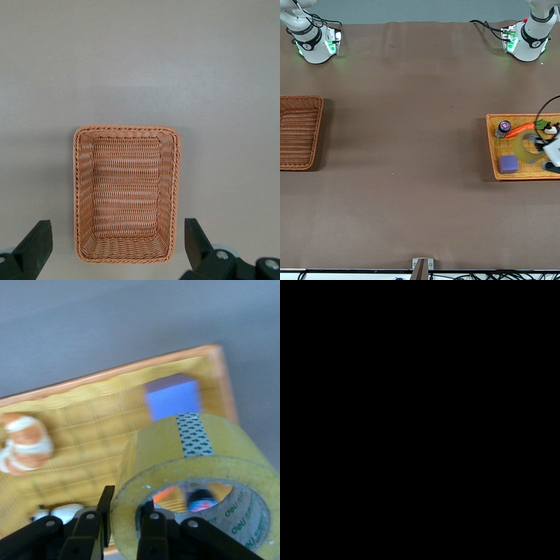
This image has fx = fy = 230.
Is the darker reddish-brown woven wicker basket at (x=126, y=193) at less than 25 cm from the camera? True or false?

False

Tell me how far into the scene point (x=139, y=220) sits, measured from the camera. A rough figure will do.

59 cm

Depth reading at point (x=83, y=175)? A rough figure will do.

54 cm

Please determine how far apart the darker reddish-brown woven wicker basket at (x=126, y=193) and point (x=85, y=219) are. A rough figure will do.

12 cm

